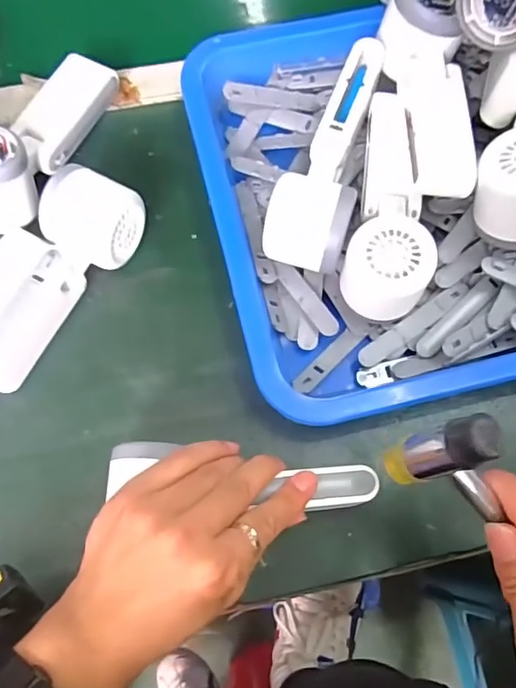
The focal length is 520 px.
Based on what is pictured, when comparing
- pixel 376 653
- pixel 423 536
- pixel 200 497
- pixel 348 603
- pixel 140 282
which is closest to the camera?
pixel 200 497

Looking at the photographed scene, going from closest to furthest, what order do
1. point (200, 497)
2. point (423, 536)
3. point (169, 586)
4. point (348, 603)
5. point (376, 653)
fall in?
point (169, 586) → point (200, 497) → point (423, 536) → point (348, 603) → point (376, 653)

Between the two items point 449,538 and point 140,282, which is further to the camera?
point 140,282

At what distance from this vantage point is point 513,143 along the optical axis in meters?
0.342

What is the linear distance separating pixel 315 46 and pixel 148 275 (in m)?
0.236

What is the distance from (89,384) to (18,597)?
152mm

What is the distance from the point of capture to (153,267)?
415 millimetres

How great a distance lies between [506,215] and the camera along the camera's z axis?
339 mm

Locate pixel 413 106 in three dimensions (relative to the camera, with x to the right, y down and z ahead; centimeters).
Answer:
(10.8, -16.1, 38.5)

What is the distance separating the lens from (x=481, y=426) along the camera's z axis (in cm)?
22.7

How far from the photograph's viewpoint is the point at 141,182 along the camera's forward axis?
44.3cm

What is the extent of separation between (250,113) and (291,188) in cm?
11.7

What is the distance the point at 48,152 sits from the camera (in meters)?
0.422

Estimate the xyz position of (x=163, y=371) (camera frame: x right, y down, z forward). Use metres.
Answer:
(-0.069, 0.021, 0.384)

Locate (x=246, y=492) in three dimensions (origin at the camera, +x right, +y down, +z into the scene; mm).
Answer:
(-6, 83, 279)

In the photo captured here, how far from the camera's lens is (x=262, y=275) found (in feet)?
1.266

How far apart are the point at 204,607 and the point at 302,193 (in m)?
0.271

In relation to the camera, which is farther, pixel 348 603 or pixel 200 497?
pixel 348 603

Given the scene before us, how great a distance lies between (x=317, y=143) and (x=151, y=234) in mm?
143

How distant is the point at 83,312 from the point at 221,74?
0.724 ft

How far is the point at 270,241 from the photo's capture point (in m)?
0.373

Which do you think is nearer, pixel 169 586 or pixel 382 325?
pixel 169 586

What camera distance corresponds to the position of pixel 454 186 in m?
0.360
